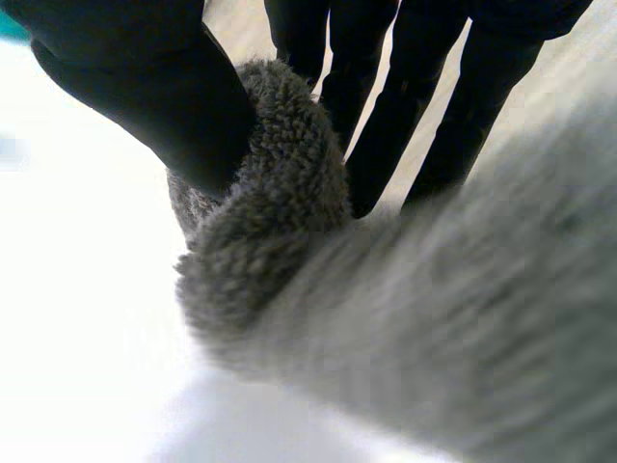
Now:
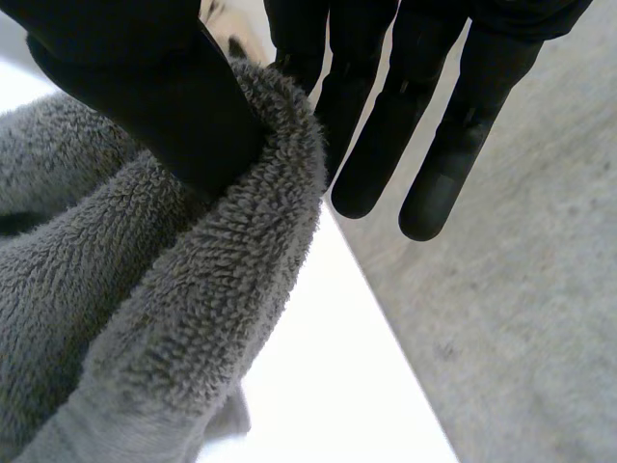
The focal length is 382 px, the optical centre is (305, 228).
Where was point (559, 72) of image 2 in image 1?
out of view
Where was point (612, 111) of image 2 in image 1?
out of view
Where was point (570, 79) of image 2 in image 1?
out of view
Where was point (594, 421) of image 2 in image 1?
out of view
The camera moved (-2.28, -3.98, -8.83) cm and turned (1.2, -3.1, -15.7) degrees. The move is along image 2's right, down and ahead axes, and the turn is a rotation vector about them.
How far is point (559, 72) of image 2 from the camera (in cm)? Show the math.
Match in image 1: out of view, so can't triangulate
Estimated depth ~ 61.6 cm
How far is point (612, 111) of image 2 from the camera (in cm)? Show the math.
Match in image 1: out of view, so can't triangulate
Estimated depth ~ 56.7 cm
